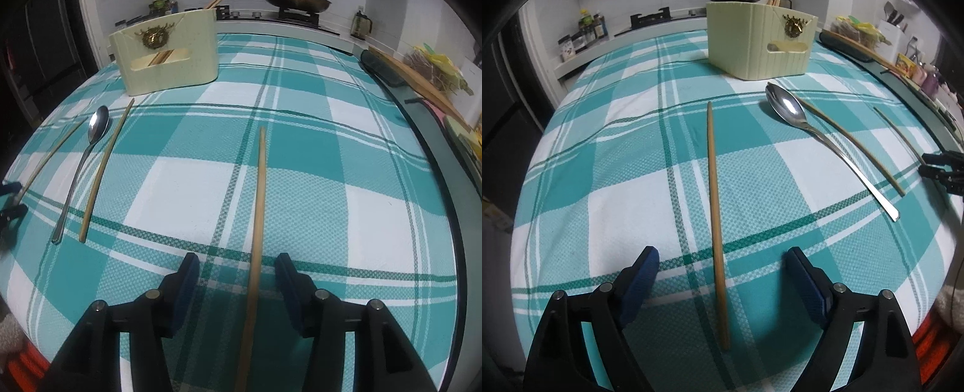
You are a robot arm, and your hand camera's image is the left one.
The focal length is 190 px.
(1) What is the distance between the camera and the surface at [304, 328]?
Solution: About 6.1 cm.
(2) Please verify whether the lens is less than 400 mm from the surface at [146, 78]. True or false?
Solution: True.
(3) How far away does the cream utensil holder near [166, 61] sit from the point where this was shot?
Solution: About 21.6 cm.
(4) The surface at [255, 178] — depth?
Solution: About 15.9 cm.
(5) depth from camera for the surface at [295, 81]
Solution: About 27.1 cm.
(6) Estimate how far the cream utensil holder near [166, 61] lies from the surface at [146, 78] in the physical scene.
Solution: About 4.5 cm.
